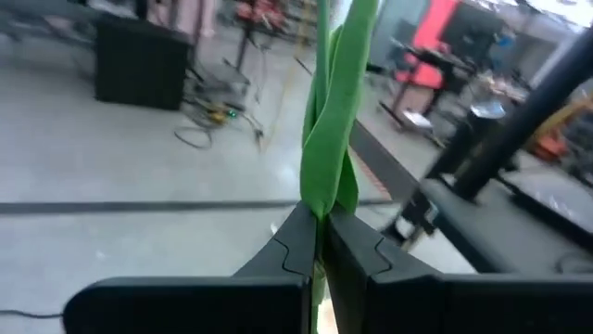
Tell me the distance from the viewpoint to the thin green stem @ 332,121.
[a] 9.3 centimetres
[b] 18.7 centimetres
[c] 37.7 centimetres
[a]
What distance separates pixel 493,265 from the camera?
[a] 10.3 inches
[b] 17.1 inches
[b]
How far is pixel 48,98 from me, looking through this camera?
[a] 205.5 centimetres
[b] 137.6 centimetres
[a]
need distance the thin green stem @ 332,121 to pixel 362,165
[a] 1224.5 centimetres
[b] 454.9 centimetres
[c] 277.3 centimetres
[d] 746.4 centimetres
[c]
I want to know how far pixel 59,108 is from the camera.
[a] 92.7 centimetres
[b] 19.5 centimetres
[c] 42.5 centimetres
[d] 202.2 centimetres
[d]
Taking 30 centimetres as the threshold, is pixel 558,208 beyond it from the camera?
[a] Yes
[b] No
[a]
